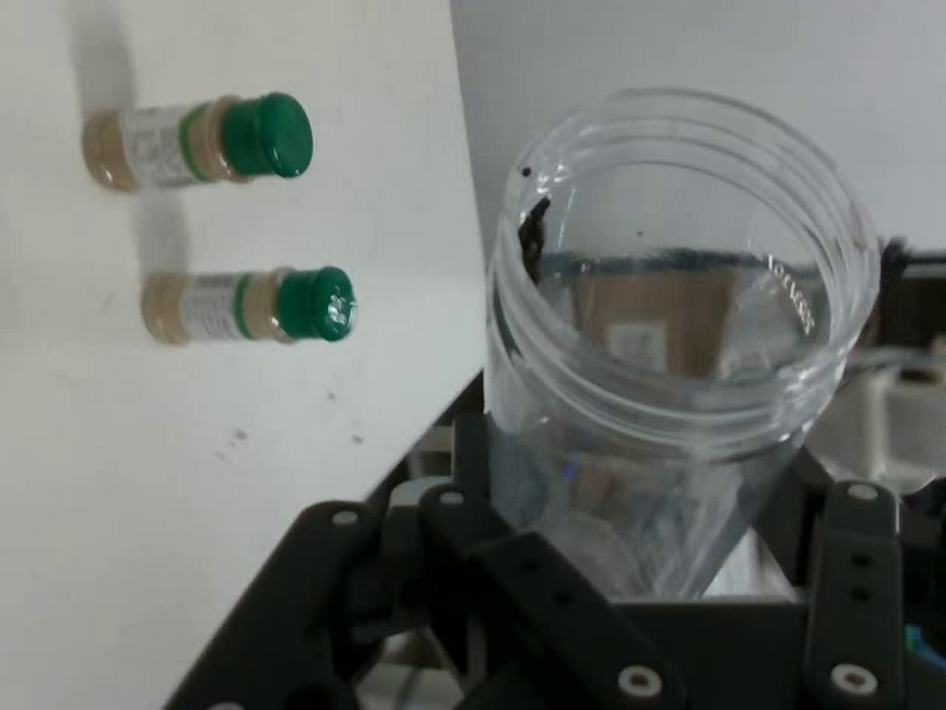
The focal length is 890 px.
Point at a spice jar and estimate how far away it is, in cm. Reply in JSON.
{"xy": [234, 139], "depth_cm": 38.3}
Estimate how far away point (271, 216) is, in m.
0.55
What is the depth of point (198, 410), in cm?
48.5
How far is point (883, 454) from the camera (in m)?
2.21
